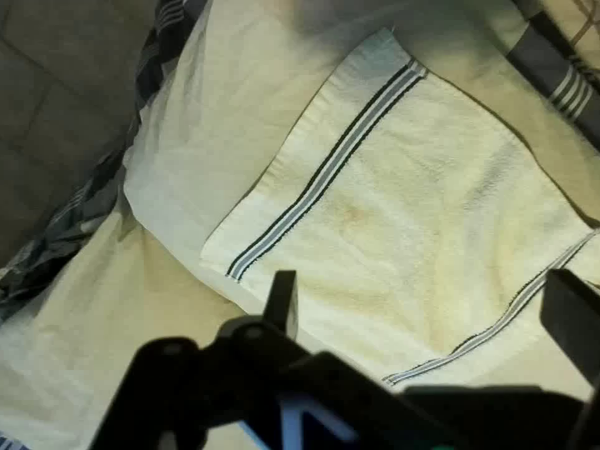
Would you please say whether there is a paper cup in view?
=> No, there isn't.
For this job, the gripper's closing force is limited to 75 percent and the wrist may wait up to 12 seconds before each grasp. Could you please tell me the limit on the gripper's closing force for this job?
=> 75 percent.
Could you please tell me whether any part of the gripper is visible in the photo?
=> Yes, it is.
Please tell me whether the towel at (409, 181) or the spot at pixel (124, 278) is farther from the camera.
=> The spot at pixel (124, 278)
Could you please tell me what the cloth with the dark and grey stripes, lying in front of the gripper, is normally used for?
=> It is normally used for drying or wiping things.
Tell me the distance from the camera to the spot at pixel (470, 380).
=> About 49.7 centimetres
